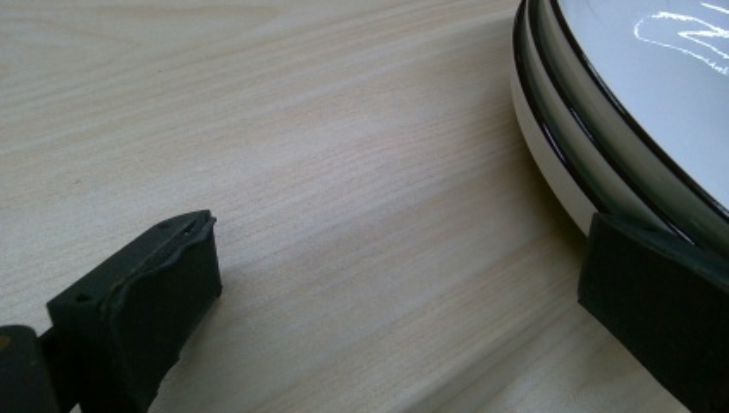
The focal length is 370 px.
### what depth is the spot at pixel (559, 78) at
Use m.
0.093

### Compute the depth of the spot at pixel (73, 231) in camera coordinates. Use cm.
9.9

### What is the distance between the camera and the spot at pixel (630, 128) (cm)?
7.5

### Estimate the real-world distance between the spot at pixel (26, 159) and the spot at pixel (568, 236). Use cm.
16.9

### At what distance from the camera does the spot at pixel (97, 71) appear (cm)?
12.6

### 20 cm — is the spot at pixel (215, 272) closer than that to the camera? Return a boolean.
true

